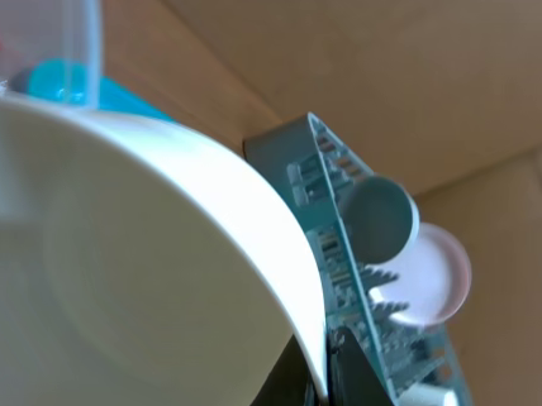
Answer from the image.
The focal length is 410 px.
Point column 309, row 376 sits 6.9 cm from the camera.
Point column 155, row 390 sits 13.9 cm from the camera.
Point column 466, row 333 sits 105.5 cm from the camera.
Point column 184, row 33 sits 56.5 cm from the camera.
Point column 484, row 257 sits 108.4 cm from the camera.
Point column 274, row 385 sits 6.6 cm from the camera.
